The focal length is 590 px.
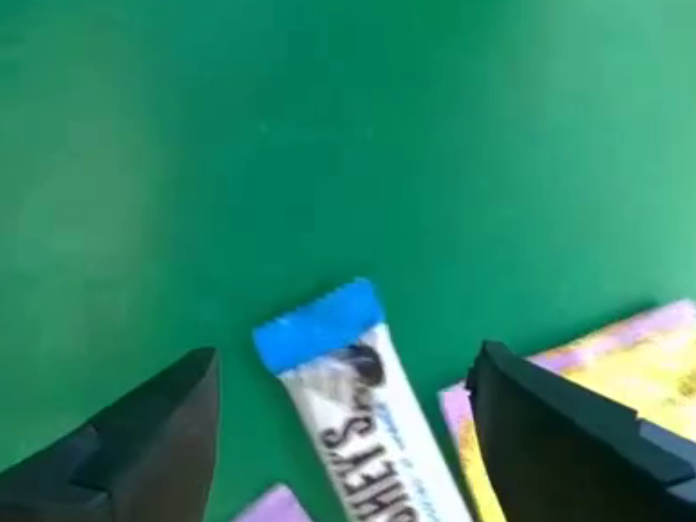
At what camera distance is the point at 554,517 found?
0.078 m

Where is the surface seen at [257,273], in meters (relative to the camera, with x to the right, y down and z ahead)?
(-0.025, 0.003, 0.156)

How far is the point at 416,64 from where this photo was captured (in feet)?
0.572

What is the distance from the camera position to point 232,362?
0.152 meters

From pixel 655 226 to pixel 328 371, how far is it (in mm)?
113

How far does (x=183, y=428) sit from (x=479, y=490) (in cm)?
11.1

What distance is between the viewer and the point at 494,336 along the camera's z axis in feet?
0.563

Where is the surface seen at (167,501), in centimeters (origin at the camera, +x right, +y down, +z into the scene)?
(-2.2, 3.0, 7.1)

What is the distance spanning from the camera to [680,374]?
0.176 meters

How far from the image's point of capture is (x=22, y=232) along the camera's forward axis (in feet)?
0.466

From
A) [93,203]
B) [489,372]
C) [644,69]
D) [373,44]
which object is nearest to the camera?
[489,372]

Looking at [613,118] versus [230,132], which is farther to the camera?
[613,118]

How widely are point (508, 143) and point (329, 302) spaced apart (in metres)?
0.073

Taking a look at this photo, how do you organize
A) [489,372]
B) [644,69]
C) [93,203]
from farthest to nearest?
[644,69], [93,203], [489,372]

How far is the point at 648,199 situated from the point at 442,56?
0.078 meters

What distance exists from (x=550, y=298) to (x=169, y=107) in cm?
12.1

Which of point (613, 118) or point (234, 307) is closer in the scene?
point (234, 307)

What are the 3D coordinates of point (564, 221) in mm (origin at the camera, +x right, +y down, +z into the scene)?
(64, -12, 181)

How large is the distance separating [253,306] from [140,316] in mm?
30

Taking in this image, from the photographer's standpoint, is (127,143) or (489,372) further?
(127,143)

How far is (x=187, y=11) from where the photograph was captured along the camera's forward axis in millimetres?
159

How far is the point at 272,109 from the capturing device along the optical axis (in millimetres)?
162

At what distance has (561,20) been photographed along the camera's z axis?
0.188m
